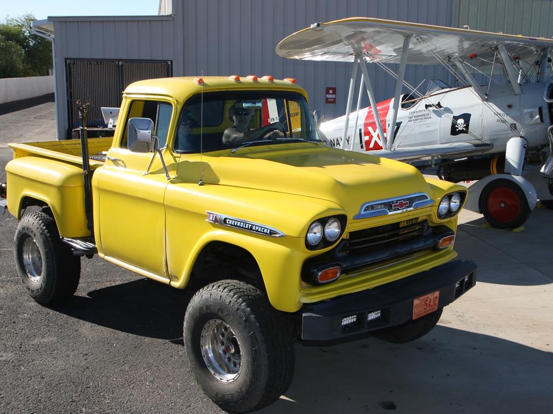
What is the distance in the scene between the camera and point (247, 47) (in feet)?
51.4

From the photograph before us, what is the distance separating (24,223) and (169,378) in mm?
2479

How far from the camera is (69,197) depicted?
5.48 metres

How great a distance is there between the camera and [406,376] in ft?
15.2

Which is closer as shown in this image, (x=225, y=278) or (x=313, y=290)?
(x=313, y=290)

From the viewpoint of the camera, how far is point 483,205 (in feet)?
31.4

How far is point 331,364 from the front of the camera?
490 centimetres

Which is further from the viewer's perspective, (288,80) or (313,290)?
(288,80)

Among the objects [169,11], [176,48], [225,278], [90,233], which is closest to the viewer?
[225,278]

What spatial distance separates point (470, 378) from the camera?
179 inches

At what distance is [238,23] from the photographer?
1554cm

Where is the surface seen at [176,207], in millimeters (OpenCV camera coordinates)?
(-731, 2, 4362)

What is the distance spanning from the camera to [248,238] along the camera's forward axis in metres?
3.84

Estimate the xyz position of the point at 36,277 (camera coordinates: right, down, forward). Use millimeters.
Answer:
(-2466, 725, 6189)

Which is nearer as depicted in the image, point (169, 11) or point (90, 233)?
point (90, 233)

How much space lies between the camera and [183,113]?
15.6 ft

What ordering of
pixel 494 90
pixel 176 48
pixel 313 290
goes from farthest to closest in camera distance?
pixel 176 48
pixel 494 90
pixel 313 290

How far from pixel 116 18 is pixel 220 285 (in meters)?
12.3

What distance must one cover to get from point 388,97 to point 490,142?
6.76m

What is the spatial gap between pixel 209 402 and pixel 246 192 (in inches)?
59.8

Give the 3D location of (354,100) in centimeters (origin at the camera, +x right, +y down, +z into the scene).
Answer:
(219, -298, 1647)

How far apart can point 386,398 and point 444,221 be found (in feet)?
4.75

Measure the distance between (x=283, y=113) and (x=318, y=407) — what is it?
2.50 m
